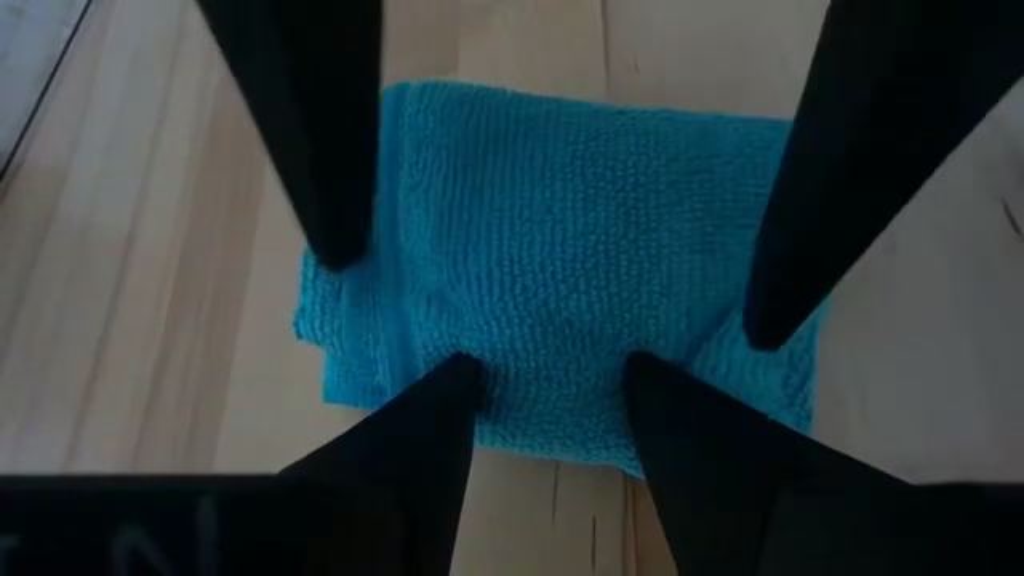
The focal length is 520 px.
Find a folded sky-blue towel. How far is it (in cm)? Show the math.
Location: (559, 240)
Endpoints: (543, 456), (583, 103)
Size in the image = sqrt((583 - 543)^2 + (456 - 103)^2) = 355 px
Physical size: about 7.7 cm
Distance = focal length * physical size / size in the image = 520 * 7.7 / 355 = 11.3 cm
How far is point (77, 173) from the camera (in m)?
0.183
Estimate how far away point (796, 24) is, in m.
0.138
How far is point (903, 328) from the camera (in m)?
0.109
